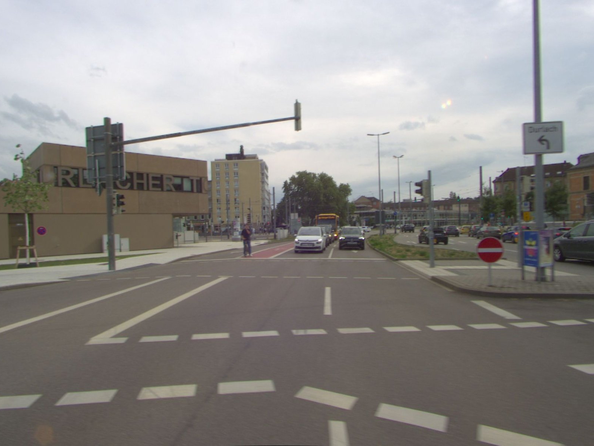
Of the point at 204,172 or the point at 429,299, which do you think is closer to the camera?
the point at 429,299

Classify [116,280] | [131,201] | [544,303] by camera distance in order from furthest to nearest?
[131,201]
[116,280]
[544,303]

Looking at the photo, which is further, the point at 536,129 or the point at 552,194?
the point at 552,194

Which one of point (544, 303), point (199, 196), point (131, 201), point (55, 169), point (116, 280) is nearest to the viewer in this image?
point (544, 303)

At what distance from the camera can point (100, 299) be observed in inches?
302

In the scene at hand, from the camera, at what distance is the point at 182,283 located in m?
9.91

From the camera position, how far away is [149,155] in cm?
2922

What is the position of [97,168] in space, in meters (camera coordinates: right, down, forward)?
(-8.79, -2.30, 15.57)

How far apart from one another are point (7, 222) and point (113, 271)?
45.6 feet

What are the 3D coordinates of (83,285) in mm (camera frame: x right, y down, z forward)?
(-6154, 1734, 10101)

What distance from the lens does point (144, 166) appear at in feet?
94.9

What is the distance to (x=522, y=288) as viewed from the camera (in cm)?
861

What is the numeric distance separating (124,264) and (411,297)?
1388 centimetres

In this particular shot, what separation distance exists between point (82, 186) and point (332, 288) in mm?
23730

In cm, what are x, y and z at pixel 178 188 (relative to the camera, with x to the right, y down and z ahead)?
(-1194, -329, 3612)

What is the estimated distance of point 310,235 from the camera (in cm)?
2317

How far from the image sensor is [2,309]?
682 centimetres

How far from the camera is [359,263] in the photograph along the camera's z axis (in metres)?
16.1

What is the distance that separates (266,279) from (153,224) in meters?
21.4

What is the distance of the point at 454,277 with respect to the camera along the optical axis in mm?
10424

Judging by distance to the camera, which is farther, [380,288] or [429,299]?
[380,288]

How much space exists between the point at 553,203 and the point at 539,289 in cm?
2847

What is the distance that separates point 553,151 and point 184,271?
11497 millimetres
